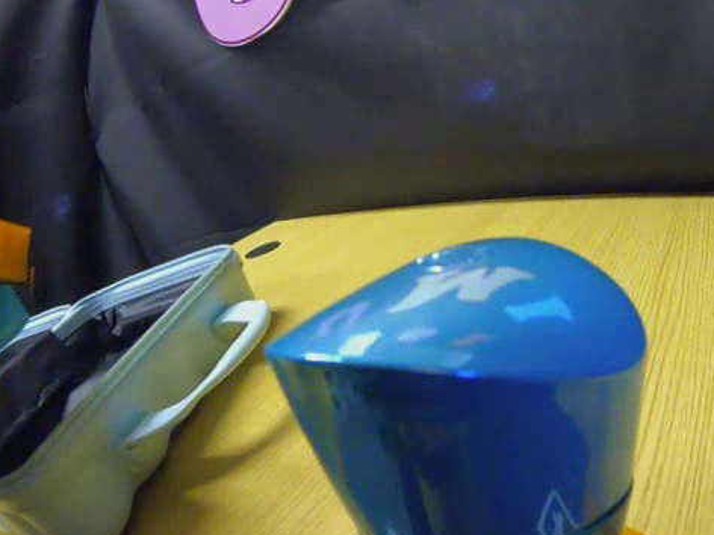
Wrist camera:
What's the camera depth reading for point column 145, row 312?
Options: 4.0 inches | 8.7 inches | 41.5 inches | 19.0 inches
19.0 inches
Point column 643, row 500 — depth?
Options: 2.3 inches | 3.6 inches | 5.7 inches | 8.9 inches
5.7 inches
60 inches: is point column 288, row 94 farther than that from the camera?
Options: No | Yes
No
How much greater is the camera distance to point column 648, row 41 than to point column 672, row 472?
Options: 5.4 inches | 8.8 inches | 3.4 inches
8.8 inches
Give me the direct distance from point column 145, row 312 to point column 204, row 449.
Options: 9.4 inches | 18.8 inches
9.4 inches
